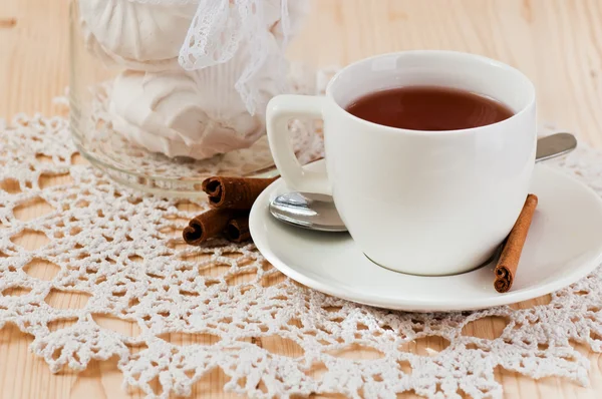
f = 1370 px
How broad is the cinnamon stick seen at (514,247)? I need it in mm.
7
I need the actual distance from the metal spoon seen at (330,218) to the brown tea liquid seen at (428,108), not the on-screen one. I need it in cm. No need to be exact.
6
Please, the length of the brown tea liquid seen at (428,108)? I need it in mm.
67
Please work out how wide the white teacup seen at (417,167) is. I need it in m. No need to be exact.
0.09
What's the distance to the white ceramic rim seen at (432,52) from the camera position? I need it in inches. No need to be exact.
23
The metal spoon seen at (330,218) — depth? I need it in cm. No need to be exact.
57
